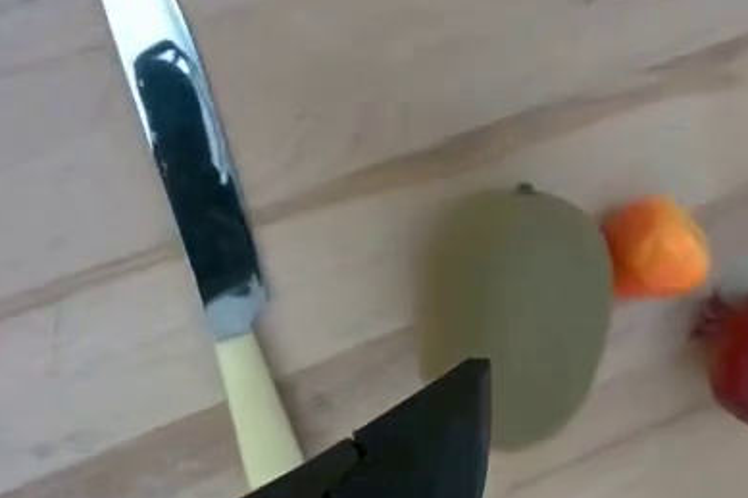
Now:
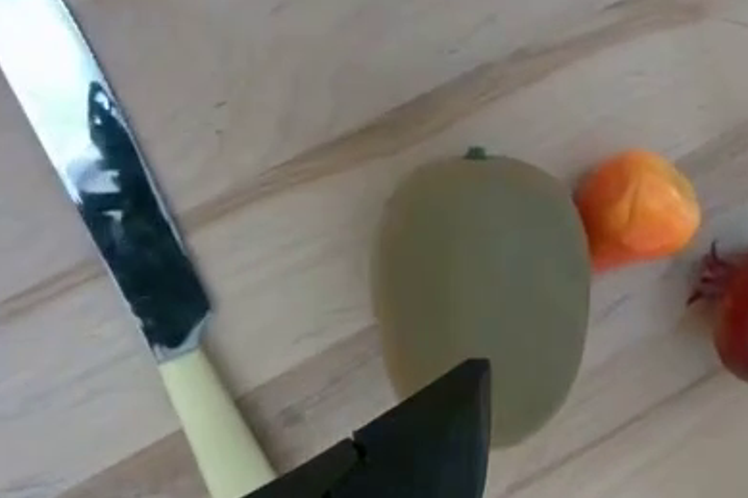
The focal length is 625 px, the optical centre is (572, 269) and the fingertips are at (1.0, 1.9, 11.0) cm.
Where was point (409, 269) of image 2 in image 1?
[460, 282]
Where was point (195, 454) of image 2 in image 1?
[234, 426]
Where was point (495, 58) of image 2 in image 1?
[548, 102]
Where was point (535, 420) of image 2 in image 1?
[551, 426]
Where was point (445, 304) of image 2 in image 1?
[488, 317]
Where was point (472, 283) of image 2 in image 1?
[514, 301]
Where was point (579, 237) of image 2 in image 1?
[606, 268]
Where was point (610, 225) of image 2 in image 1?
[633, 262]
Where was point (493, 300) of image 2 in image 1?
[530, 318]
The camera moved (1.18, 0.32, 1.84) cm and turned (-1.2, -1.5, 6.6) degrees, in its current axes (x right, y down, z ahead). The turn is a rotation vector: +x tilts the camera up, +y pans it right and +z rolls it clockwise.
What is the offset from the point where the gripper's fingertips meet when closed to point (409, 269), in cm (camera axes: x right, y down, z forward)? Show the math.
Match in image 1: (460, 282)
Lens distortion: small
Without the rotation = (460, 282) rotated by (1.2, 1.5, -6.6) degrees = (478, 281)
Parallax in x = 478 - 409 = 69 px
Pixels from centre = 478 - 572 = -94 px
Depth = (focal length * move right - pixels from centre * move ahead) / parallax = (625 * 1.18 - (-94) * 1.84) / 69 = (737.5 - (-172.96)) / 69 = 910.46 / 69 = 13.2 cm
Right of the camera = (x - centre x) * depth / focal length = (409 - 572) * 13.2 / 625 = -3.4 cm
Down from the camera = (y - centre y) * depth / focal length = (269 - 269) * 13.2 / 625 = 0.0 cm
Offset = (right, down, depth) - fingertips = (-3.4, 0.0, 13.2) - (1.0, 1.9, 11.0) = (-4.4, -1.9, 2.2) cm
If I closed now, would that point be between the fingertips? no
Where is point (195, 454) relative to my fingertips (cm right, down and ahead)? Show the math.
Match in image 1: (234, 426)
Lens distortion: small
Without the rotation = (234, 426) rotated by (1.2, 1.5, -6.6) degrees = (276, 446)
Parallax in x = 276 - 195 = 81 px
Pixels from centre = 276 - 572 = -296 px
Depth = (focal length * move right - pixels from centre * move ahead) / parallax = (625 * 1.18 - (-296) * 1.84) / 81 = (737.5 - (-544.64)) / 81 = 1282.14 / 81 = 15.8 cm
Right of the camera: about -9.7 cm
Down from the camera: about 4.7 cm
Offset = (right, down, depth) - fingertips = (-9.7, 4.7, 15.8) - (1.0, 1.9, 11.0) = (-10.7, 2.8, 4.8) cm
If I closed now, would that point be between the fingertips? no
